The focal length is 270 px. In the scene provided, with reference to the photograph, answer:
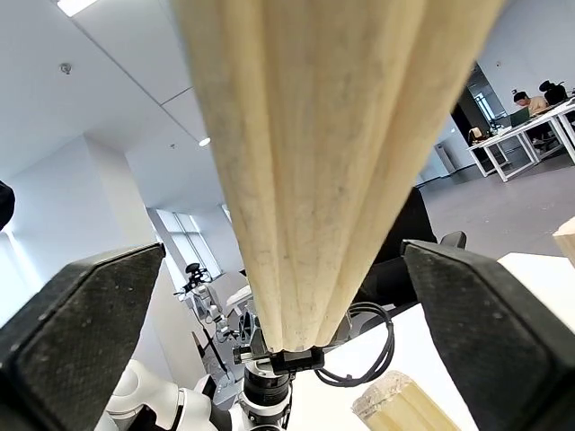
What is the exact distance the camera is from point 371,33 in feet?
0.115

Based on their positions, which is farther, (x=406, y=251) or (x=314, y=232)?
(x=406, y=251)

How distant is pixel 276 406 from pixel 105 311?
31.4cm

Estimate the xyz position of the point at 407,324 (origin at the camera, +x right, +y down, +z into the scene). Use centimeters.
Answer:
(30.4, 22.7, 67.5)

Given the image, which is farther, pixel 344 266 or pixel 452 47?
pixel 344 266

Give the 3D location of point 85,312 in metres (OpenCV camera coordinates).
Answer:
(-0.045, 0.018, 0.062)

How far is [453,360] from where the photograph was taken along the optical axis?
68 mm

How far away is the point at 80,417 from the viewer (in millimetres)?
56

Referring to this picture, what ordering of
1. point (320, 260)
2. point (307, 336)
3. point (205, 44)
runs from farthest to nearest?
point (307, 336) > point (320, 260) > point (205, 44)

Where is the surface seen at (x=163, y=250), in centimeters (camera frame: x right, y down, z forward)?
(-4.3, 0.6, 9.6)

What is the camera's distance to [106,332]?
0.218ft

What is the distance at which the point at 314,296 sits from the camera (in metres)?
0.102

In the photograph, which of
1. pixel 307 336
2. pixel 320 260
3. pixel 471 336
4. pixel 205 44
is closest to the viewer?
pixel 205 44

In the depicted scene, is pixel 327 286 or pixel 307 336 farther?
pixel 307 336

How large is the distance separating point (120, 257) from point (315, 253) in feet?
0.175

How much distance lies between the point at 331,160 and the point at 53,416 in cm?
6.9

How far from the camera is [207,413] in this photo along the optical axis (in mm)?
340

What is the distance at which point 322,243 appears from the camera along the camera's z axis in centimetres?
7.6

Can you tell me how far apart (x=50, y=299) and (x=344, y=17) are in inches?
2.85

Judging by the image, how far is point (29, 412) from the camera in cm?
4.4

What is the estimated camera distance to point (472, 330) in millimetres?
62
